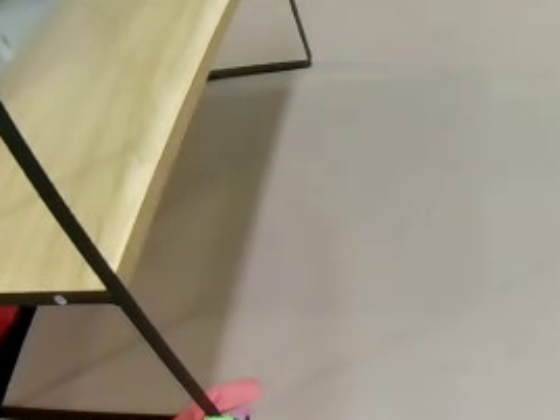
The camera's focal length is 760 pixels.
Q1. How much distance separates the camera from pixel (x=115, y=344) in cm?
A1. 59.1

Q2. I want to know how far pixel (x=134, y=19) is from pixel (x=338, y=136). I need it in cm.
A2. 21.0

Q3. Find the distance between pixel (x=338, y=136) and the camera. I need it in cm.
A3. 67.7

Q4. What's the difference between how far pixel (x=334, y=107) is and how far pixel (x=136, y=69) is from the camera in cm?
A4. 16.5

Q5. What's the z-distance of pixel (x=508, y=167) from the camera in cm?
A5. 59.1

